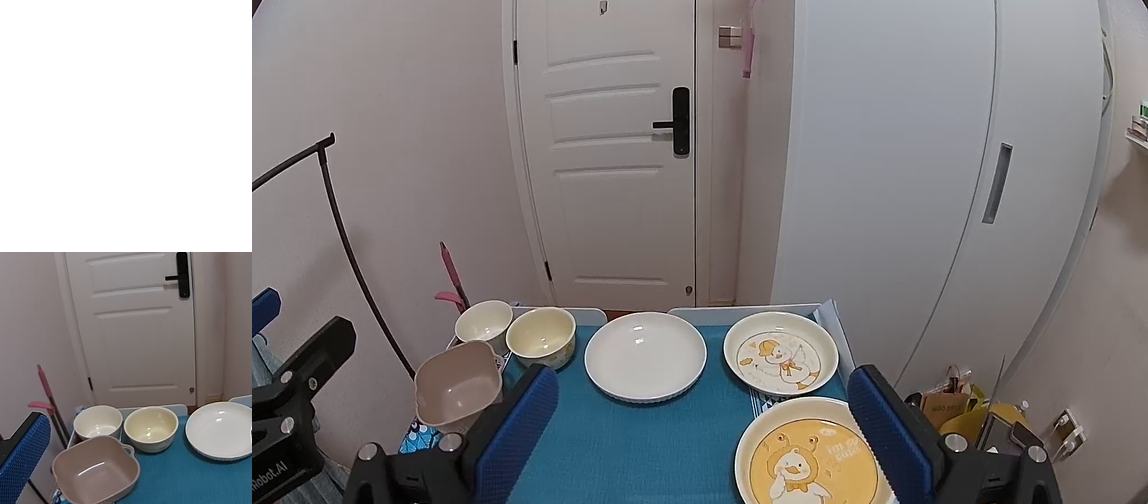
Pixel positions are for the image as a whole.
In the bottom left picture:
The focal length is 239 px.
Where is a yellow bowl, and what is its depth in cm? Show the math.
Pixel: (151, 428)
Opposite edges: (123, 429), (176, 429)
Size in pixels = 176 - 123 = 53 px
Real size ~ 12.5 cm
Depth = focal length * real size / size in pixels = 239 * 12.5 / 53 = 56.4 cm
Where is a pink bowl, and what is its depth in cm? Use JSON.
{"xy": [96, 471], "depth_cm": 47.7}
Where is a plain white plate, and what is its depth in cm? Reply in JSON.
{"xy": [222, 431], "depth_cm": 55.6}
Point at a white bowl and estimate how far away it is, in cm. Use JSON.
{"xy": [98, 422], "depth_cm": 58.9}
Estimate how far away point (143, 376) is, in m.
1.600
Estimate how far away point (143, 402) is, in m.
1.693
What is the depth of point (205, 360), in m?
1.491
